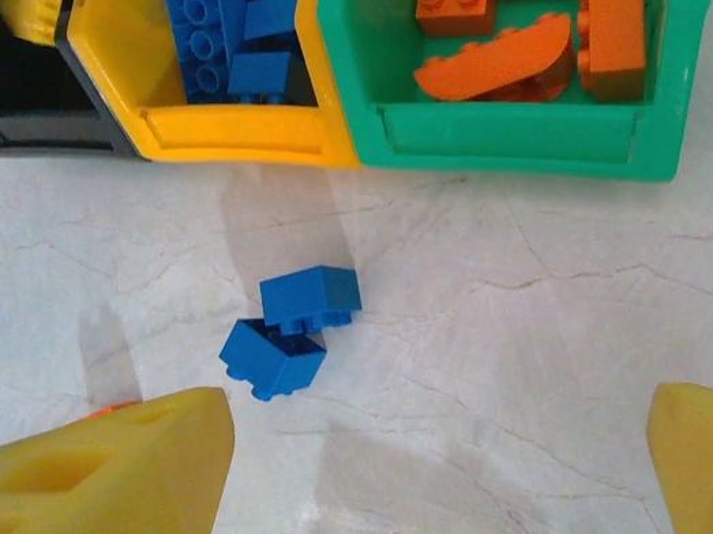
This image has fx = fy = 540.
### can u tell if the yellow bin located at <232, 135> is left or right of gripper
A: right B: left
B: left

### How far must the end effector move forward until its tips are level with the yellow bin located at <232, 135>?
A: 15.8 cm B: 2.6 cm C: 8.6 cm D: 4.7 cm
A: 15.8 cm

